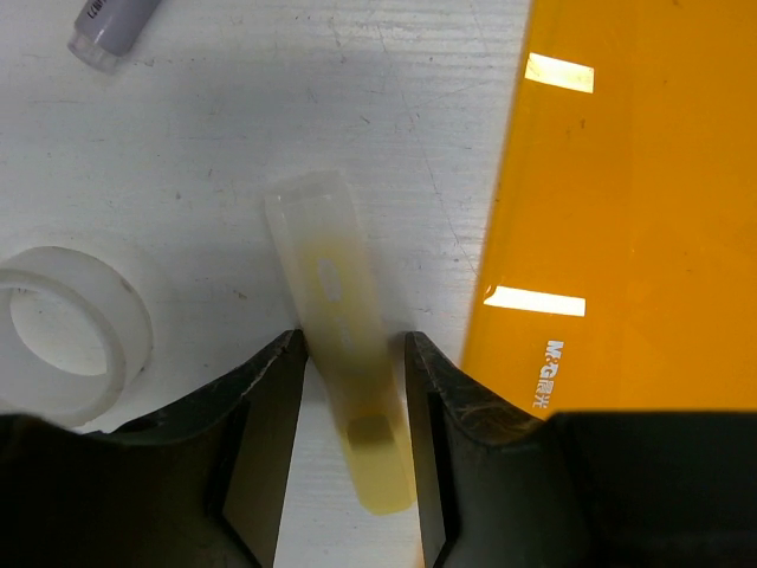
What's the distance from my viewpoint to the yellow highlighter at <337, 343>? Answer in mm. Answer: 141 millimetres
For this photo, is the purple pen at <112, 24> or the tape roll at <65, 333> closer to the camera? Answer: the purple pen
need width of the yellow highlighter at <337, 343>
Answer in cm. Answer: 2.4 centimetres
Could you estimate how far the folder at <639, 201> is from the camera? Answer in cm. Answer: 13.5 centimetres
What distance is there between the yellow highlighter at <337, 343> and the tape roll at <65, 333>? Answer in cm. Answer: 8.7 centimetres
